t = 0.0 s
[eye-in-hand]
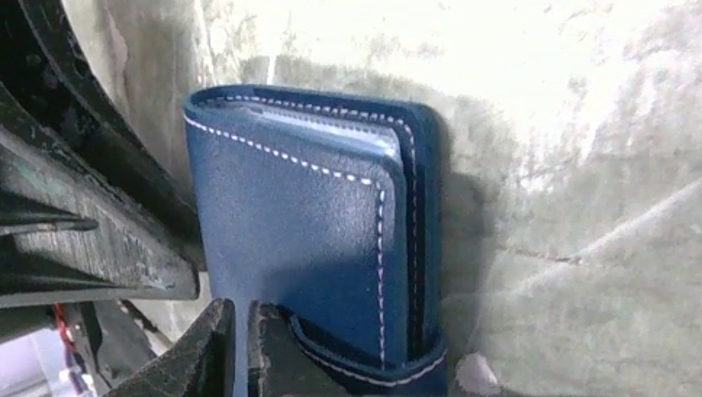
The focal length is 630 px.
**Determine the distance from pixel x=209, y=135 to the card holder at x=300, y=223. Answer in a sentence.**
It's about 3.7 centimetres.

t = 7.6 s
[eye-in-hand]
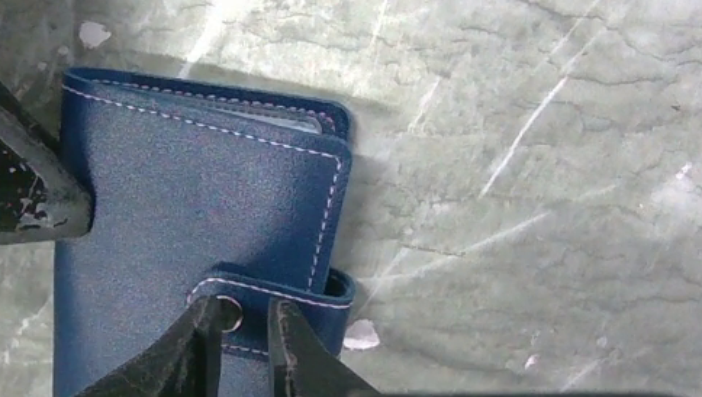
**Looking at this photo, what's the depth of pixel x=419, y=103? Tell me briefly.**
Looks like 15.2 centimetres.

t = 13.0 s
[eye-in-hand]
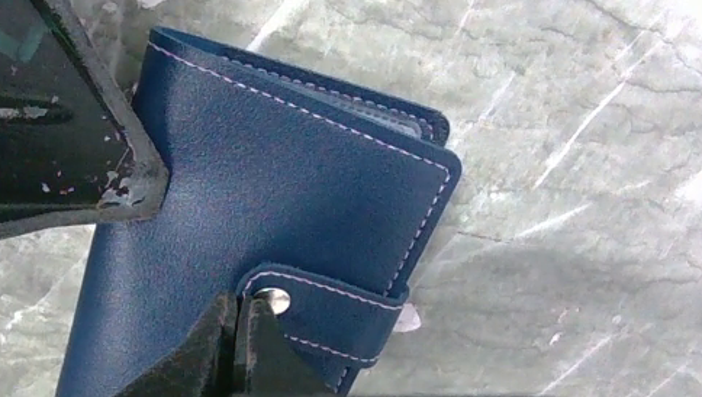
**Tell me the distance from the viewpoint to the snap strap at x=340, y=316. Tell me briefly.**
Approximately 15.8 centimetres.

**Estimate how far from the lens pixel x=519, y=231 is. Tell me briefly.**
Somewhere near 17.3 centimetres.

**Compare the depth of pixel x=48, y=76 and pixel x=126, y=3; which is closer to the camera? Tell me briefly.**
Pixel x=48, y=76.

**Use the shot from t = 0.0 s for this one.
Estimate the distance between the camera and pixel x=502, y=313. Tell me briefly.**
Maybe 11.3 centimetres.

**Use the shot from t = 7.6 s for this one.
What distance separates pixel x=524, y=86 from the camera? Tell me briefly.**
14.8 centimetres from the camera.

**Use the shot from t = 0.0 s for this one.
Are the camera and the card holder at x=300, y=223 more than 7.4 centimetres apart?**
Yes

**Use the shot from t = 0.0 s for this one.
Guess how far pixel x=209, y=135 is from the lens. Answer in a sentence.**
That's 14.9 centimetres.

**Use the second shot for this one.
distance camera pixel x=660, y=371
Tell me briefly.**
Depth: 16.1 centimetres.

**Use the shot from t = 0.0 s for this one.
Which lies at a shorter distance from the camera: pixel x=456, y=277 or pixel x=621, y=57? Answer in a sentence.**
That would be pixel x=621, y=57.

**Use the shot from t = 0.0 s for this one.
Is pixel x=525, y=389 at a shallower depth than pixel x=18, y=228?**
Yes

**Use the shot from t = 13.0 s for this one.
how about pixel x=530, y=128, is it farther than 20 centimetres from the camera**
No

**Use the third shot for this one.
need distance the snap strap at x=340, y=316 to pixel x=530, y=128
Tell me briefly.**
6.7 centimetres

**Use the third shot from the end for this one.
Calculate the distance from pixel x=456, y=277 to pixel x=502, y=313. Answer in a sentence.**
They're about 1.1 centimetres apart.

